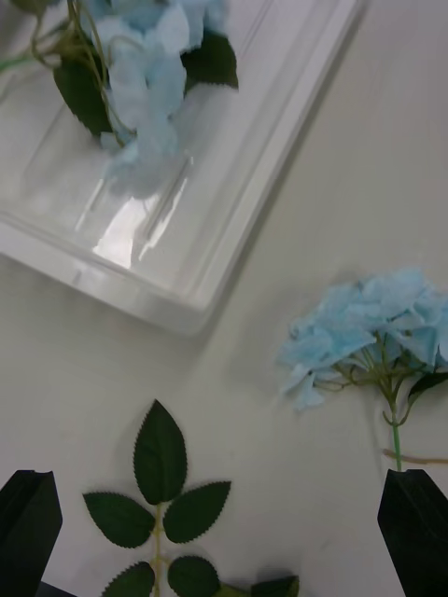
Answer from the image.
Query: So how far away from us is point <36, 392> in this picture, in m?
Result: approx. 0.286 meters
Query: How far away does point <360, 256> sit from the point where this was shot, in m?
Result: approx. 0.315 meters
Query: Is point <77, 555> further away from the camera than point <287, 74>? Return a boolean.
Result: false
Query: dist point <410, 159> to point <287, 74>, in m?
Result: approx. 0.134 meters
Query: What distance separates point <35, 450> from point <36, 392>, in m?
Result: approx. 0.044 meters
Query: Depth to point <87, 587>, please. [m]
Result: approx. 0.275 meters
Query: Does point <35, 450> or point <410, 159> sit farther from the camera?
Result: point <410, 159>
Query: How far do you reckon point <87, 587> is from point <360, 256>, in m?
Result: approx. 0.342 meters
